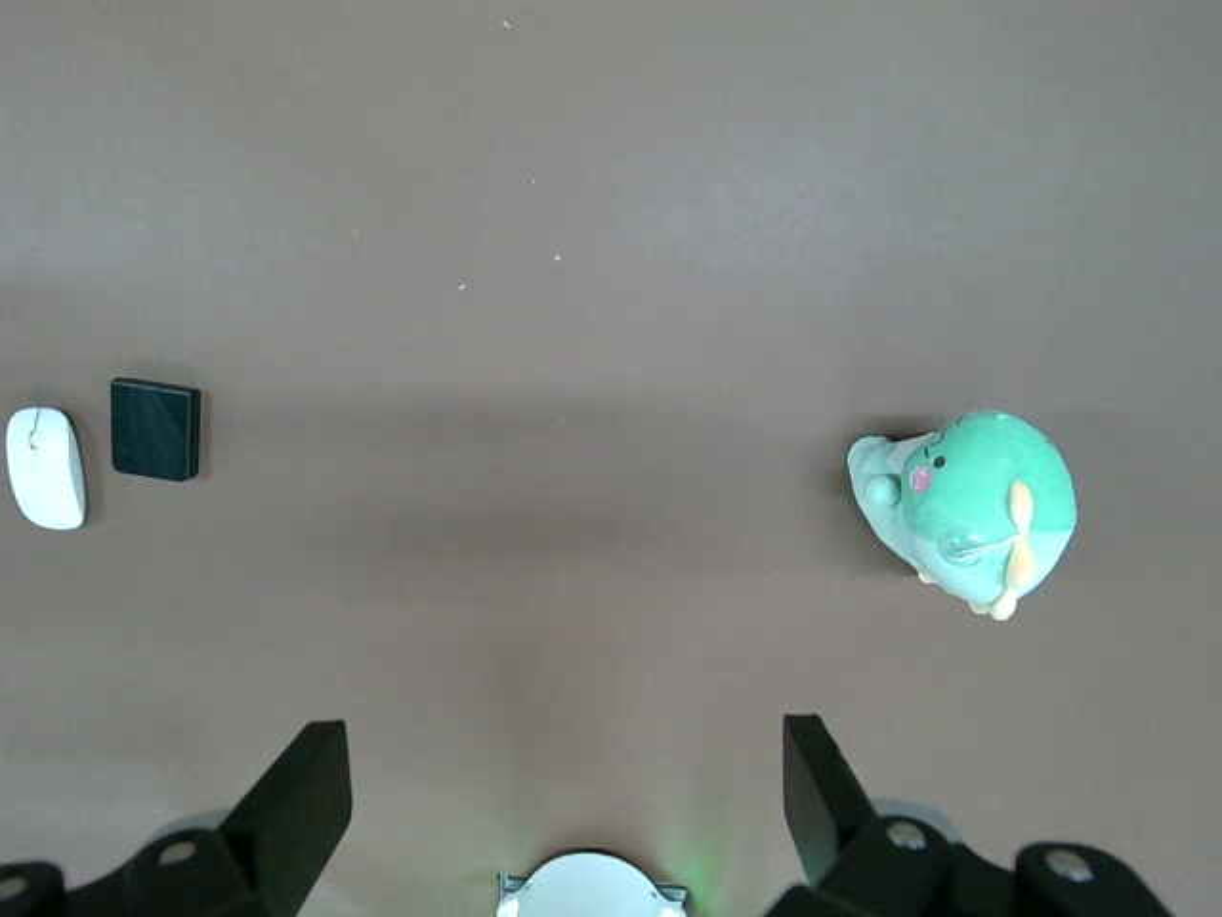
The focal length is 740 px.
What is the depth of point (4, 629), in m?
0.72
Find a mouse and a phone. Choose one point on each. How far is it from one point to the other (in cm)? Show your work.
Mouse: at (46, 467), depth ≈ 65.1 cm
Phone: at (157, 430), depth ≈ 63.8 cm
Offset across the image ≈ 11.2 cm
Depth offset = 65.1 - 63.8 = 1.3 cm
Distance = √(offset across the image² + depth offset²) = √(11.2² + 1.3²) = 11.3 cm
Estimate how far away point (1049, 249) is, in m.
0.57
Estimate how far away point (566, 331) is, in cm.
61.3
